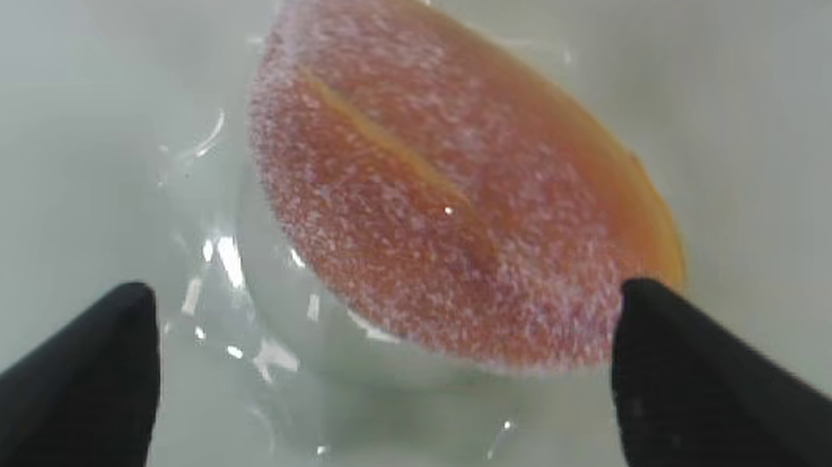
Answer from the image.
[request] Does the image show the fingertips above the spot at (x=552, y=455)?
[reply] Yes.
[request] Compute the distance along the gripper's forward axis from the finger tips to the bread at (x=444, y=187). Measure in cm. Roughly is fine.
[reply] Roughly 3 centimetres ahead of the tips.
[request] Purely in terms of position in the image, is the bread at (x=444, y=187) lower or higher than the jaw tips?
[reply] In the image, the bread at (x=444, y=187) appears higher than the jaw tips.
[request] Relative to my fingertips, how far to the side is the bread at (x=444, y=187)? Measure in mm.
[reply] Roughly 11 millimetres right.
